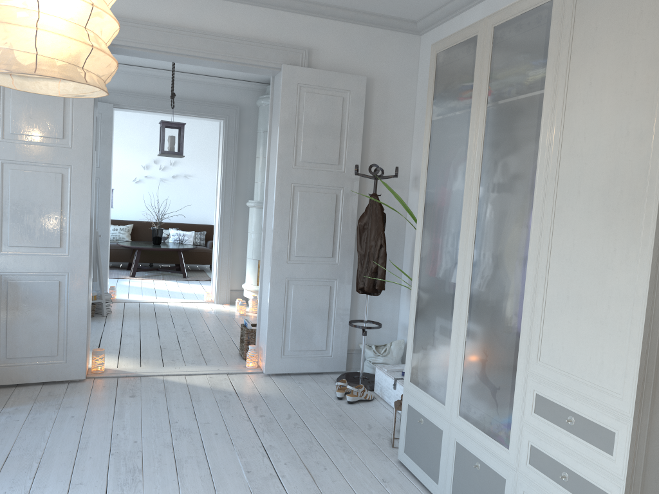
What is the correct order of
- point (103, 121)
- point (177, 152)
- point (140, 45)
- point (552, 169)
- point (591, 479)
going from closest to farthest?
point (591, 479)
point (552, 169)
point (140, 45)
point (177, 152)
point (103, 121)

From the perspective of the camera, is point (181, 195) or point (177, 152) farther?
point (181, 195)

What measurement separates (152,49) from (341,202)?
5.69 feet

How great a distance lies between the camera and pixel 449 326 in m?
4.87

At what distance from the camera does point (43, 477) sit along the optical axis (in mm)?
2629

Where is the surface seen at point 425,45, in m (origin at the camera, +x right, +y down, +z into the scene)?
(0.76, -1.68, 4.52)

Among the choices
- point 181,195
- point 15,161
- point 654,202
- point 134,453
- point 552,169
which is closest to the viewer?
point 654,202

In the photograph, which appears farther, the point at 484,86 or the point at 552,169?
the point at 484,86

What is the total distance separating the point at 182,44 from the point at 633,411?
3.59 metres

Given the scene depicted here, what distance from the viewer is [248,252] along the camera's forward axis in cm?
705

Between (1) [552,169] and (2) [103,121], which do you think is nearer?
(1) [552,169]

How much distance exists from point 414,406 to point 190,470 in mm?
1156

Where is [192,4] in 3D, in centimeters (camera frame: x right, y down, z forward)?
(-96, -178, 402)

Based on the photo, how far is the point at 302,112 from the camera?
4.27 meters

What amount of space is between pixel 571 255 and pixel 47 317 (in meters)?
3.34

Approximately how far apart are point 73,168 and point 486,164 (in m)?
3.21

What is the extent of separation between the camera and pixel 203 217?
11.1 meters

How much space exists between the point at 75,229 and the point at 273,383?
1.76m

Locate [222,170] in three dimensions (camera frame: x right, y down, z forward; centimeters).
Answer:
(-133, -108, 714)

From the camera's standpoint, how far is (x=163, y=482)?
8.75ft

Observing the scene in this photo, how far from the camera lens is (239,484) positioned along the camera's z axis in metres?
2.70

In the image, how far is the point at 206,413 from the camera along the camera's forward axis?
3549 mm

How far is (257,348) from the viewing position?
4.71 metres
